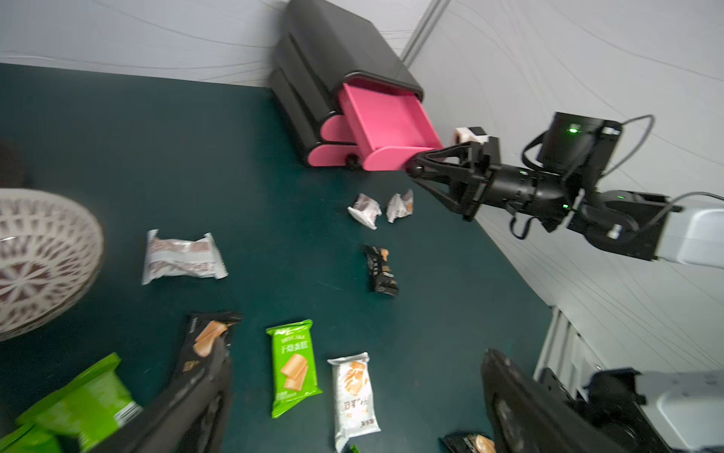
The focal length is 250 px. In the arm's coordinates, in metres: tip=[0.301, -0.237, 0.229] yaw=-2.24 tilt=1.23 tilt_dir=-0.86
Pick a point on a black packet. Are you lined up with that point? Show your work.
Black packet: at (203, 337)
Spot straight below the gripper: (250, 416)
Gap right in the image ≈ -0.062 m
Gap up in the image ≈ 0.054 m
Image right, in the arm's axes = (cos(yaw), sin(yaw)) = (cos(-2.24), sin(-2.24)) = (-0.620, -0.784)
Image up, in the arm's axes = (-sin(yaw), cos(yaw)) = (0.784, -0.620)
Move = gap right × image right + gap up × image up = -0.062 × (-0.620, -0.784) + 0.054 × (0.784, -0.620) = (0.081, 0.015) m
Goal = tip + move = (0.301, -0.237) + (0.081, 0.015) = (0.382, -0.222) m
Length of the move = √(0.081² + 0.015²) = 0.082 m
Lined up (within 0.02 m)? 0.082 ≥ 0.02, so no
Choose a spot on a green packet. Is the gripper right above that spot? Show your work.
Green packet: at (78, 408)
Spot straight below the gripper: (250, 416)
Gap right in the image ≈ -0.121 m
Gap up in the image ≈ -0.004 m
Image right, in the arm's axes = (cos(yaw), sin(yaw)) = (cos(-2.24), sin(-2.24)) = (-0.620, -0.784)
Image up, in the arm's axes = (-sin(yaw), cos(yaw)) = (0.784, -0.620)
Move = gap right × image right + gap up × image up = -0.121 × (-0.620, -0.784) + (-0.004) × (0.784, -0.620) = (0.072, 0.097) m
Goal = tip + move = (0.301, -0.237) + (0.072, 0.097) = (0.373, -0.140) m
Length of the move = √(0.072² + 0.097²) = 0.121 m
Lined up (within 0.02 m)? 0.121 ≥ 0.02, so no
